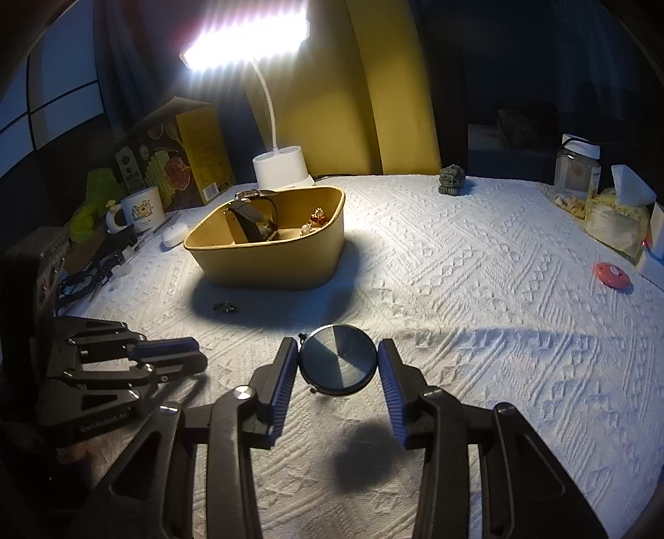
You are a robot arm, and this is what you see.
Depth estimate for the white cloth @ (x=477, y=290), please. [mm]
186
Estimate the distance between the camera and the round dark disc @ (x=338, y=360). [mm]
115
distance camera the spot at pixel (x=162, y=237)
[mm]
352
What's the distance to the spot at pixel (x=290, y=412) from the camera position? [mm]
140
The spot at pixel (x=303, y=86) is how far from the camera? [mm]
352
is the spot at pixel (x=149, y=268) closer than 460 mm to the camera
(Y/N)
Y
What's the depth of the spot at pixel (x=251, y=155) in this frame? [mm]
520
